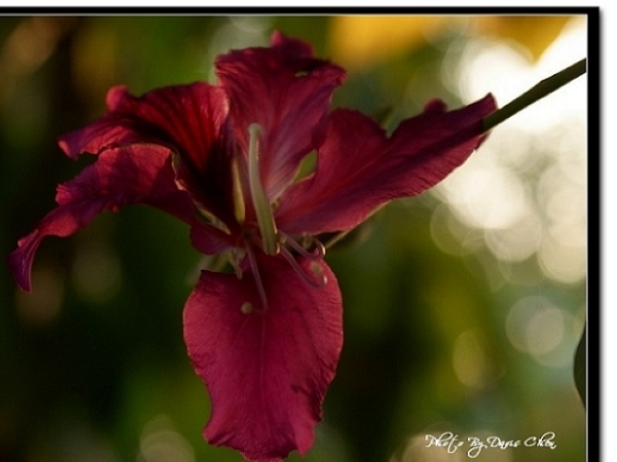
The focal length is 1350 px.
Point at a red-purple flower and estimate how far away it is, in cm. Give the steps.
Position in the image: (258, 218)
Endpoints: (243, 452), (273, 36)
Size in pixels = √((273 - 243)² + (452 - 36)²) = 417 px
True size ≈ 10.8 cm
Depth = focal length × true size / size in pixels = 1350 × 10.8 / 417 = 35.0 cm
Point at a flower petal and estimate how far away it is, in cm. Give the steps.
Position in the image: (379, 165)
Endpoints: (275, 215), (495, 106)
Size in pixels = √((495 - 275)² + (215 - 106)²) = 246 px
True size ≈ 6.4 cm
Depth = focal length × true size / size in pixels = 1350 × 6.4 / 246 = 35.1 cm
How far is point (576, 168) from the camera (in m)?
0.47
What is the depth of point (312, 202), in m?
0.36
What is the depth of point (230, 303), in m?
0.35
